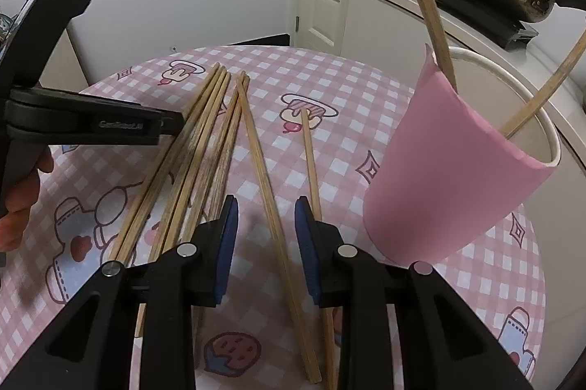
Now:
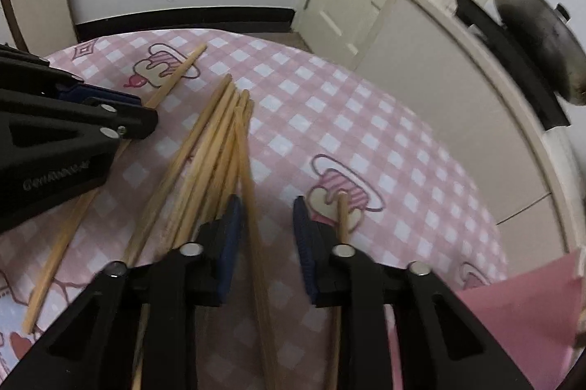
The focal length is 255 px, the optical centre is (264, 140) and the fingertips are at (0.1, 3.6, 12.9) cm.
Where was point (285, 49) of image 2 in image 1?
[276, 50]
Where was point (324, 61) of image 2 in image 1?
[305, 51]
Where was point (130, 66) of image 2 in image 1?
[159, 75]
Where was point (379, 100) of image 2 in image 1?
[351, 66]
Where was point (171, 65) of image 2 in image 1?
[186, 69]
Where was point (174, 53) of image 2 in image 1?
[186, 63]
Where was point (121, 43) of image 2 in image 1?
[150, 65]
